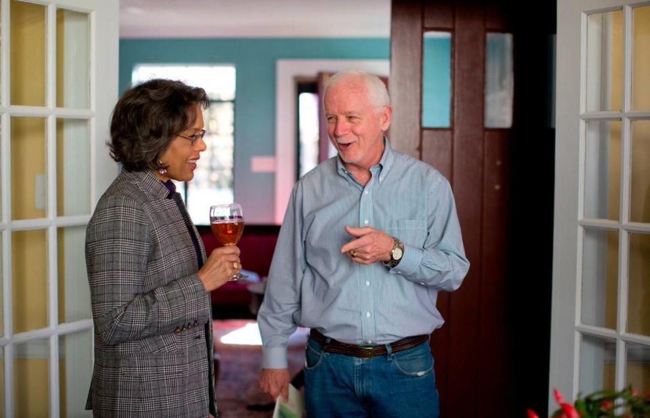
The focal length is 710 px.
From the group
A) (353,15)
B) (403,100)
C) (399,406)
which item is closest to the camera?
(399,406)

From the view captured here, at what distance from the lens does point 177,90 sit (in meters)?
1.79

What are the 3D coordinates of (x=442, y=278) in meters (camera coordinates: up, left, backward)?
(-0.20, -0.33, -2.02)

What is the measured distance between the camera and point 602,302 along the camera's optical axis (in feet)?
8.35

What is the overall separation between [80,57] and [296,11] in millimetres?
5244

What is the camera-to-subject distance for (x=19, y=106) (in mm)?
2293

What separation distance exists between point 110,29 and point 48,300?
37.4 inches

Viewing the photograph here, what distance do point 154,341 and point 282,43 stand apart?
709 centimetres

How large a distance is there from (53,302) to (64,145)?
53cm

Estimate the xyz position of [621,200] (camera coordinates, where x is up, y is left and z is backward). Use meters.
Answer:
(0.03, -1.01, -2.42)

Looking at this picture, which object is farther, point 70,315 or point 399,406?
point 70,315

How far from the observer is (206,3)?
697cm

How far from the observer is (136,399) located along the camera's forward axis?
171cm

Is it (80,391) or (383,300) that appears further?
(80,391)

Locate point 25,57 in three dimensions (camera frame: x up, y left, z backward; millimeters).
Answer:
(494, 981, -2336)

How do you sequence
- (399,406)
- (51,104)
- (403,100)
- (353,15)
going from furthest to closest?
(353,15)
(403,100)
(51,104)
(399,406)

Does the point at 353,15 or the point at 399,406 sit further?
the point at 353,15

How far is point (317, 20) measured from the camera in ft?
26.5

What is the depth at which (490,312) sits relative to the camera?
3508 mm

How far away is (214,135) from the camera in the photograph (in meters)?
8.83

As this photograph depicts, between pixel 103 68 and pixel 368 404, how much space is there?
1.44m

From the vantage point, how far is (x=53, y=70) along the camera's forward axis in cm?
237

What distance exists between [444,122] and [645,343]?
4.85ft
